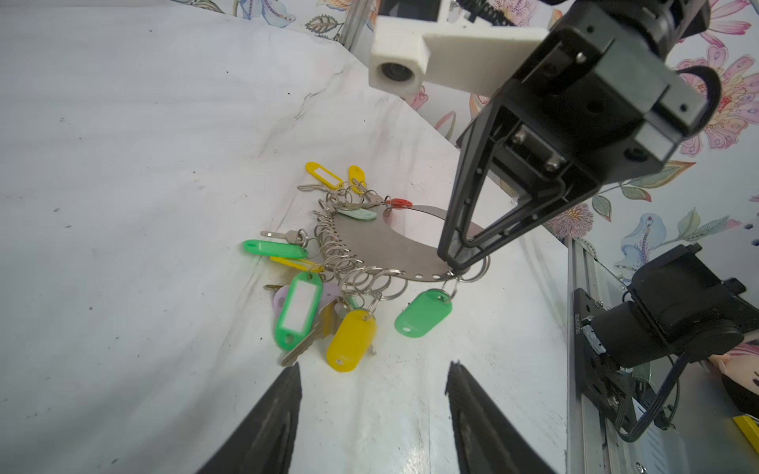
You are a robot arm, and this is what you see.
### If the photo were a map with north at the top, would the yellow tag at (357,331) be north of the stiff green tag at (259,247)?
no

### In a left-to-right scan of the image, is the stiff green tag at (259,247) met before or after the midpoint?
before

